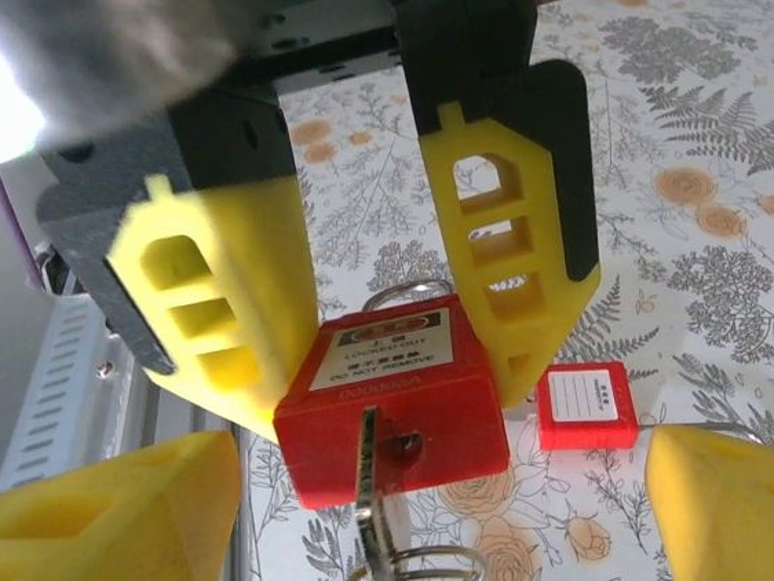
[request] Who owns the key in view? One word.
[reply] Unknown
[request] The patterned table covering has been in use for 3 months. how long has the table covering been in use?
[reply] It has been in use for 3 months.
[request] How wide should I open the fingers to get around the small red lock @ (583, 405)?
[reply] around 45 millimetres
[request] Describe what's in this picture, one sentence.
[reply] Yellow gripper fingers hold a red lockout padlock with a key in it above a floral-patterned surface, where a second red padlock lies.
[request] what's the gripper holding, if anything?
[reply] A red padlock with a key in it
